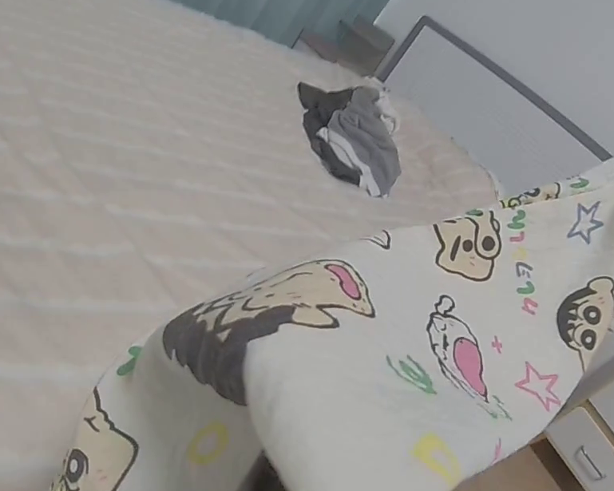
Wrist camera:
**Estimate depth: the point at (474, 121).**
Seen from the camera, the point at (474, 121) lies at a depth of 1.68 m.

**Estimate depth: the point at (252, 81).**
Seen from the camera, the point at (252, 81) lies at a depth of 1.11 m.

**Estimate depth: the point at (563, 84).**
Seen from the camera, the point at (563, 84) lies at a depth of 1.40 m.

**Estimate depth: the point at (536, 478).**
Seen from the camera, the point at (536, 478) lies at a depth of 1.16 m.

